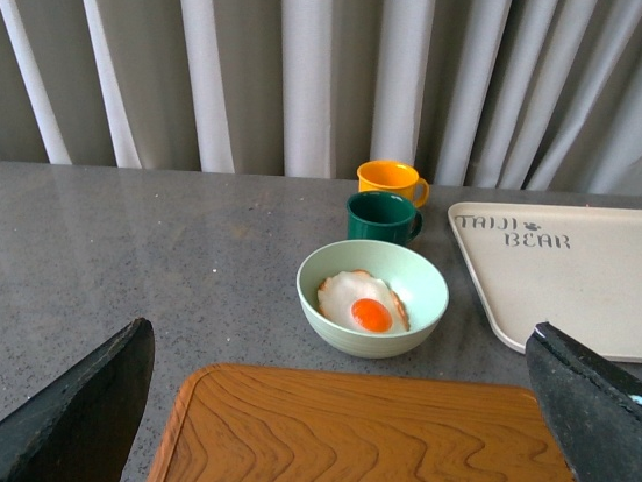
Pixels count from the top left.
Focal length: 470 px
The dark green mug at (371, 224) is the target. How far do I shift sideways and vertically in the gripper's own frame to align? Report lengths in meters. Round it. Right by 0.07 meters, then down by 0.15 meters
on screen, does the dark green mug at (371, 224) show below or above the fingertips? Above
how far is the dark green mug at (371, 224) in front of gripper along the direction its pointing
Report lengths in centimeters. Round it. 34 centimeters
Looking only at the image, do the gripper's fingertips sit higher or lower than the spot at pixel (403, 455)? Higher
